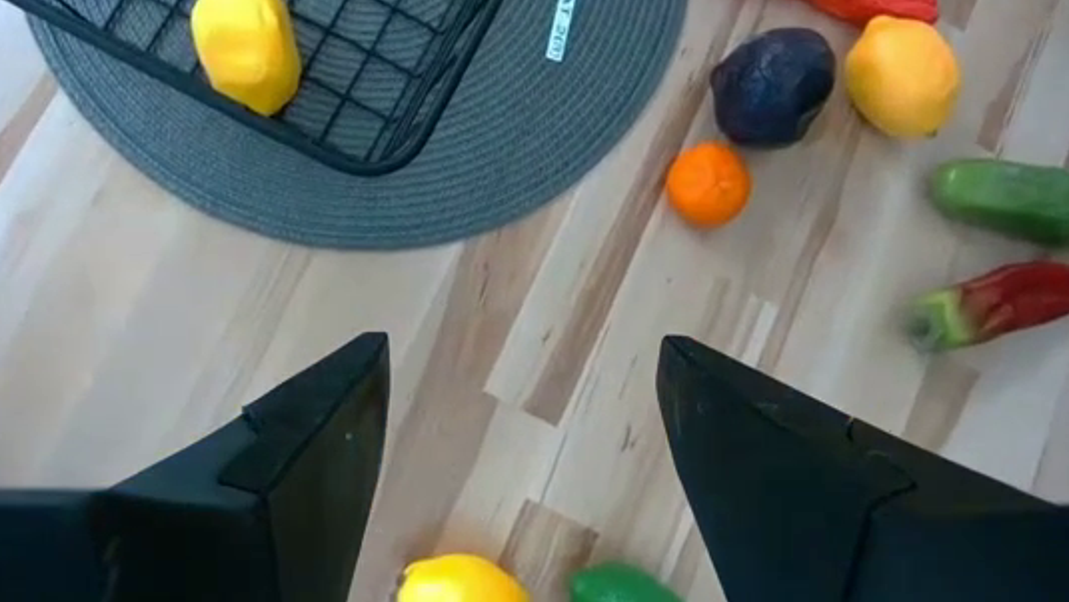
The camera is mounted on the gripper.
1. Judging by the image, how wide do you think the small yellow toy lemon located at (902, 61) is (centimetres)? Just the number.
6.0
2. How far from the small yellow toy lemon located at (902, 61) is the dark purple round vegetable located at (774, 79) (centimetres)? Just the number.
8.4
